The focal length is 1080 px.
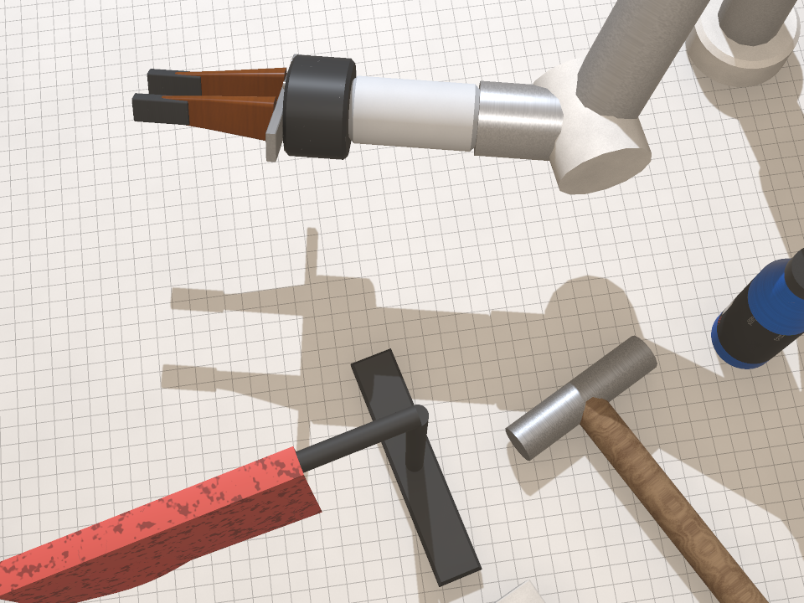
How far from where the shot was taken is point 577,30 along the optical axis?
83.6cm

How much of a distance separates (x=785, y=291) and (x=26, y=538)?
0.510 m

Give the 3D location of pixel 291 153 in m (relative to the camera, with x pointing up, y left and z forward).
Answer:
(0.091, 0.069, 0.668)

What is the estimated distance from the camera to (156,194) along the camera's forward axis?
79.3cm

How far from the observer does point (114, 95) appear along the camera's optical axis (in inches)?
32.20

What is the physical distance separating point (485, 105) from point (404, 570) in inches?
12.01

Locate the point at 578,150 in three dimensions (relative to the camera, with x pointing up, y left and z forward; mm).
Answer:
(90, -105, 644)

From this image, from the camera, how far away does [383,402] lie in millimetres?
732

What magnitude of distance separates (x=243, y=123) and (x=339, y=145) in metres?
0.061

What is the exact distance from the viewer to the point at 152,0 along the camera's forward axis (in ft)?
2.768

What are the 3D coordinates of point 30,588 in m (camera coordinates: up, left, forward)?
(-0.147, 0.190, 0.551)

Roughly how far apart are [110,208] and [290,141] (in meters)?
0.199

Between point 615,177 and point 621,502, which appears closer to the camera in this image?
point 615,177

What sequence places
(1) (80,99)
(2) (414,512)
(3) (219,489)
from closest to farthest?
(3) (219,489)
(2) (414,512)
(1) (80,99)

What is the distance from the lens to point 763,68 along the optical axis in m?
0.791

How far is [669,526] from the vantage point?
2.290 feet

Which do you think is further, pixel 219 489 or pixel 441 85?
pixel 441 85

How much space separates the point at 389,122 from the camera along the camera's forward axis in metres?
0.659

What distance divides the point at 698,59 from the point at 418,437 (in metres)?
0.396

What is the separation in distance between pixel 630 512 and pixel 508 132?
267 mm

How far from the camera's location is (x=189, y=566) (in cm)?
71.0

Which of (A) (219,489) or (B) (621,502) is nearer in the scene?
(A) (219,489)

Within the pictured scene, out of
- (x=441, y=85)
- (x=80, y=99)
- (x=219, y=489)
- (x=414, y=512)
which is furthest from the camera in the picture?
(x=80, y=99)
